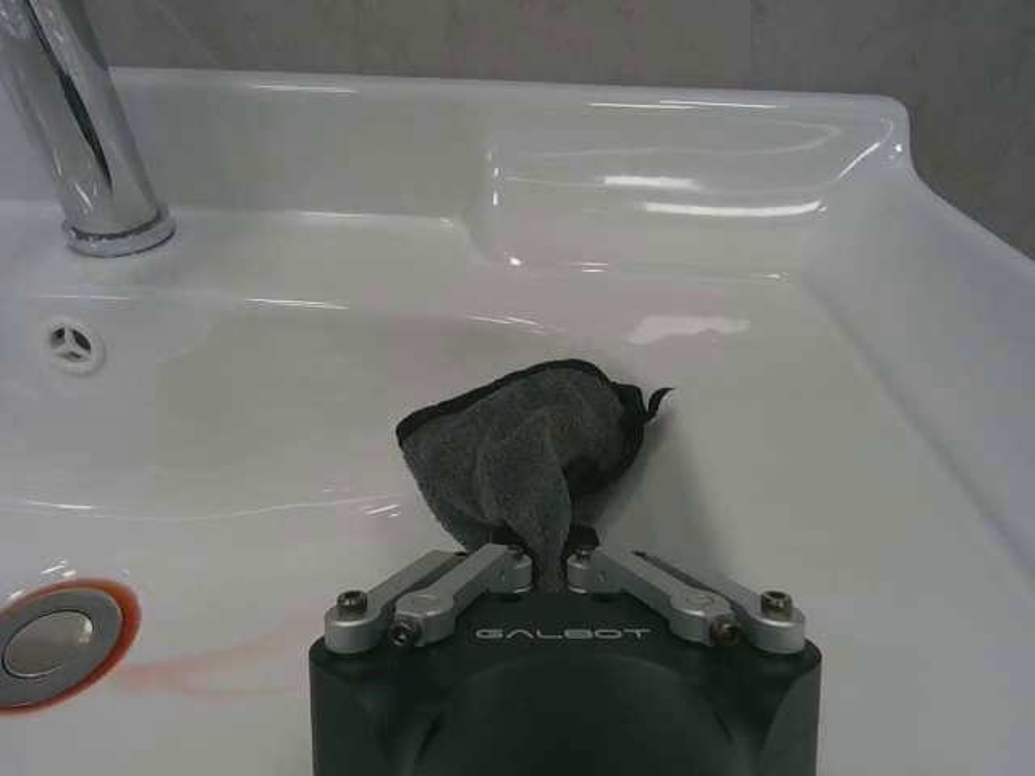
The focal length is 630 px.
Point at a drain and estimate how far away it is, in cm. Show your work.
Location: (73, 346)
Edges: (46, 346), (102, 346)
Size in the image = 102 - 46 = 56 px
True size ≈ 2.6 cm
Depth = focal length × true size / size in the image = 630 × 2.6 / 56 = 29.2 cm
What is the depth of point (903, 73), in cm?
33.2
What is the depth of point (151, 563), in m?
0.305
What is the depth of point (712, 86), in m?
0.336
